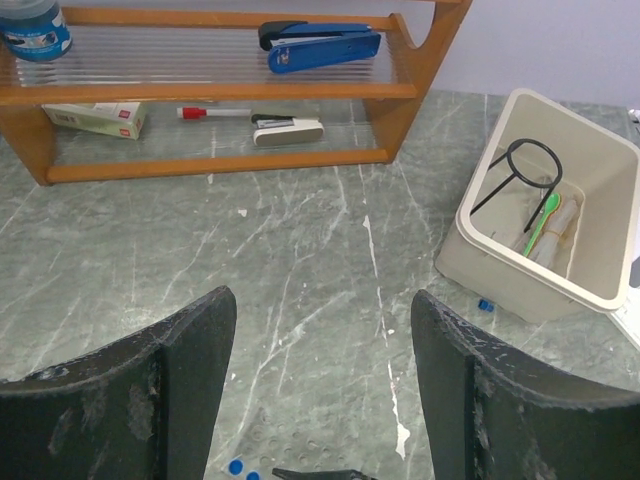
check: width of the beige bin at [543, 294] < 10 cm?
no

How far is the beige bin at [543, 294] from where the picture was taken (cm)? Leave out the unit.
51.9

